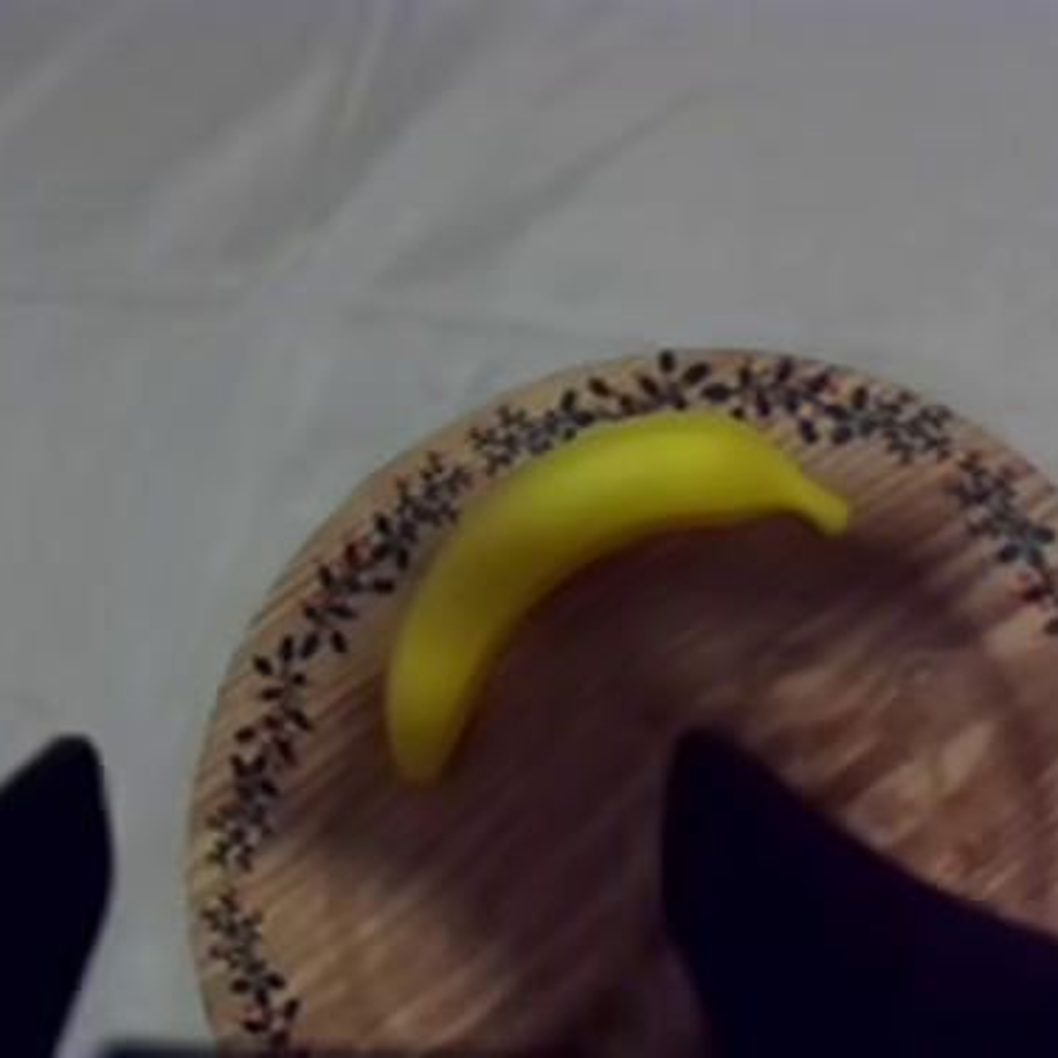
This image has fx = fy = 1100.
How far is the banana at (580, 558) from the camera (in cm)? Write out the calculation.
Real span ~ 12.6 cm
Endpoints: (386, 676), (769, 445)
Span in pixels = sqrt((769 - 386)**2 + (676 - 445)**2) = 447 px
Distance from the camera = focal length * real span / span in pixels = 1100 * 12.6 / 447 = 31.0 cm
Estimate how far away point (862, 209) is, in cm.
33.1
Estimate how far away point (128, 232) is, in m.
0.42
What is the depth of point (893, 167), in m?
0.33
